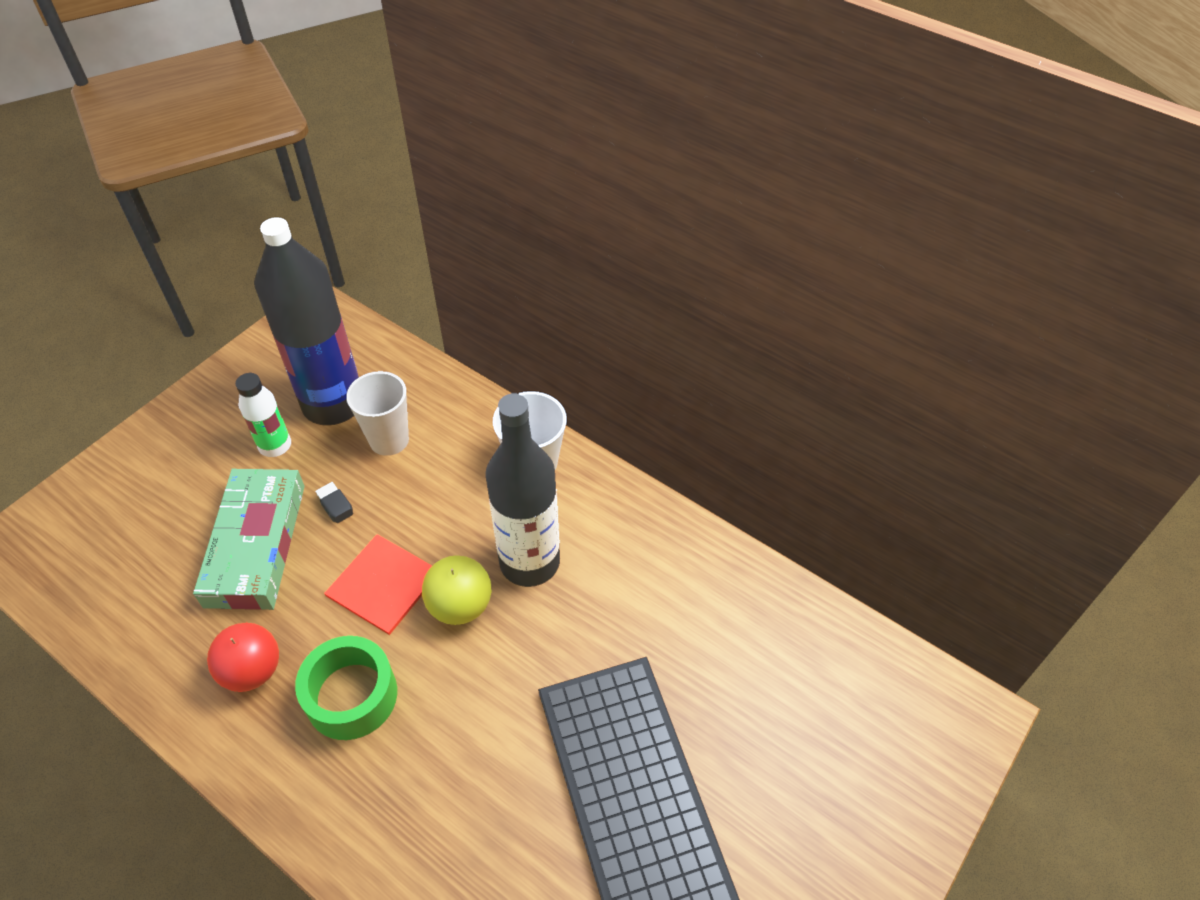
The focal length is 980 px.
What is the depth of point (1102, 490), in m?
1.151
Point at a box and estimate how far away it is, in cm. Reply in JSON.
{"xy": [250, 540], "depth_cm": 118.9}
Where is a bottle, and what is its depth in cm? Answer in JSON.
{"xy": [523, 499], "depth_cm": 104.5}
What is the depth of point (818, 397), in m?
1.351
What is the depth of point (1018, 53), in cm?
89.5
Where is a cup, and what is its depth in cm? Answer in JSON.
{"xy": [379, 399], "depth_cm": 130.5}
